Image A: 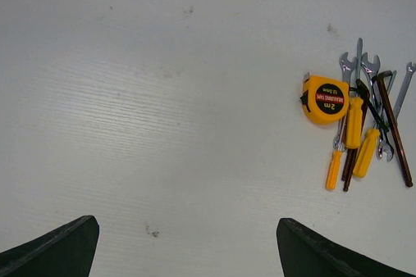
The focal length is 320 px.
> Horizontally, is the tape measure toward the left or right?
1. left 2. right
2.
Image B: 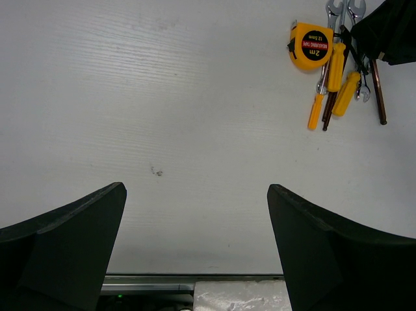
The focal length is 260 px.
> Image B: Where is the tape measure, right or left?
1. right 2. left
1.
